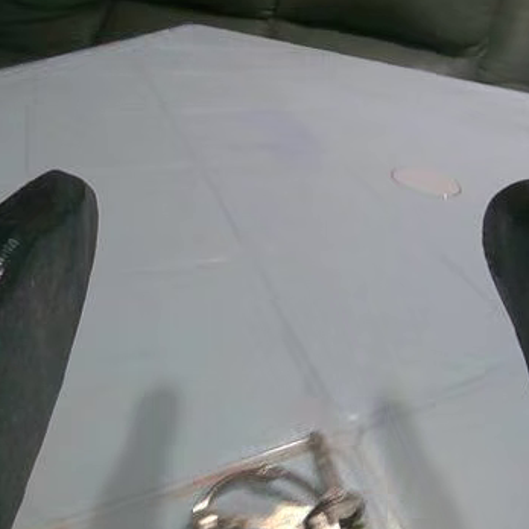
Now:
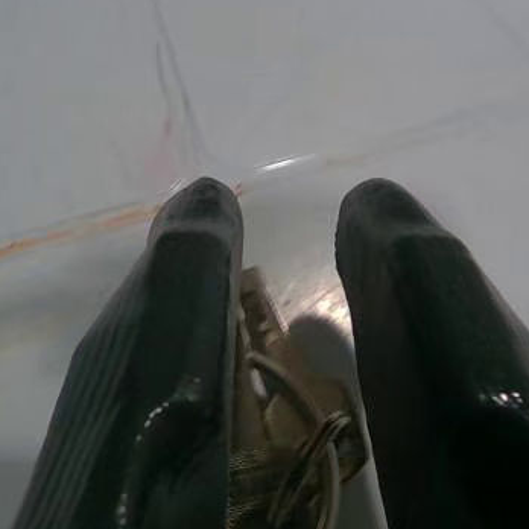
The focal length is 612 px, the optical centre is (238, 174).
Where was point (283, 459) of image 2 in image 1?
out of view
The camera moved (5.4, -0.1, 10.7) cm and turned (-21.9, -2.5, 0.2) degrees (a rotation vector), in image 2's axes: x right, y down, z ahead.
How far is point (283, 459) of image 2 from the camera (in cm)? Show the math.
Match in image 1: out of view, so can't triangulate
Estimated depth ~ 9.1 cm
